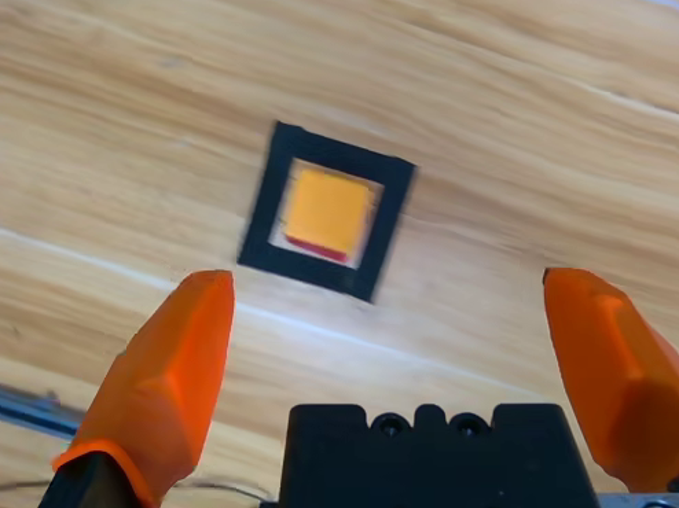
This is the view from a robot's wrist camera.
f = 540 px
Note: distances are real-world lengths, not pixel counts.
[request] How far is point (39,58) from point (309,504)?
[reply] 0.399 meters
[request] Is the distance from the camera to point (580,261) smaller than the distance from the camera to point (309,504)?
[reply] no
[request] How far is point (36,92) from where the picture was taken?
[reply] 0.376 meters
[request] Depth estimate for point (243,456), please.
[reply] 0.405 meters
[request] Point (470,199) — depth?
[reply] 0.371 meters
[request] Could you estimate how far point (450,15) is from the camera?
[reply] 0.355 meters
